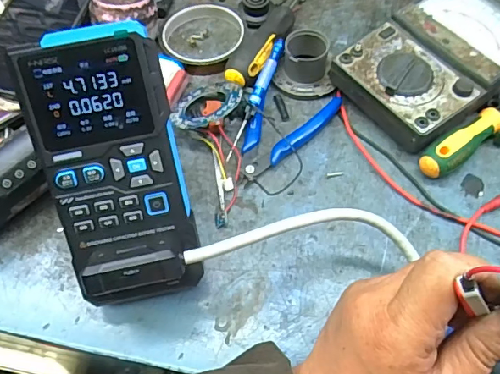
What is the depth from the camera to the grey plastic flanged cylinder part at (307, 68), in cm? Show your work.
Edges: (304, 28), (304, 100)
Actual size across the line of sight ≈ 6.7 cm
Size in pixels = 100 - 28 = 72 px
Focal length ≈ 480 px
Depth = focal length · actual size / size in pixels = 480 · 6.7 / 72 = 44.7 cm
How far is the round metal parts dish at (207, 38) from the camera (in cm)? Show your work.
Edges: (160, 34), (244, 34)
Actual size across the line of sight ≈ 8.7 cm
Size in pixels = 244 - 160 = 84 px
Depth = focal length · actual size / size in pixels = 480 · 8.7 / 84 = 49.7 cm
